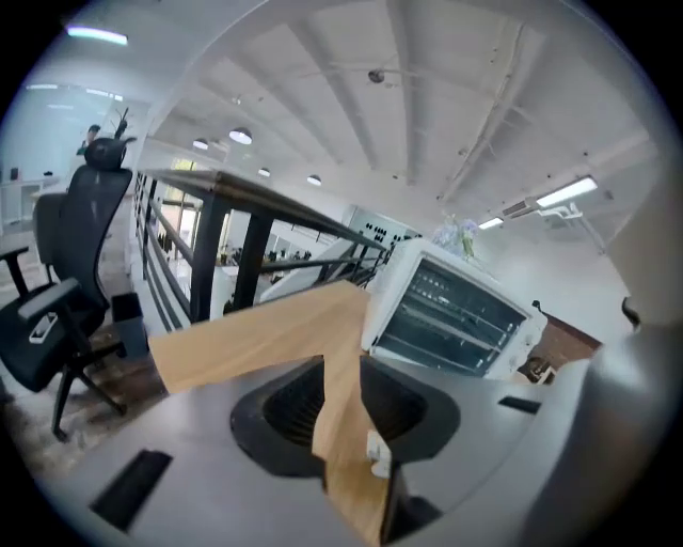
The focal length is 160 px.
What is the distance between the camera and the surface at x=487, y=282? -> That's 25.2 centimeters.
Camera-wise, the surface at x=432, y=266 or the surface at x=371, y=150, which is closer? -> The surface at x=432, y=266, it seems.
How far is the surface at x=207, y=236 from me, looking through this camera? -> 30.1 centimeters from the camera.
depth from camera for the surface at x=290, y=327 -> It's roughly 35.1 centimeters from the lens.
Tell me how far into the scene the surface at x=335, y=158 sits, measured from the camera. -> That's 554.3 centimeters.
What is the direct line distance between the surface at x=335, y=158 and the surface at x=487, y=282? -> ~707.3 centimeters
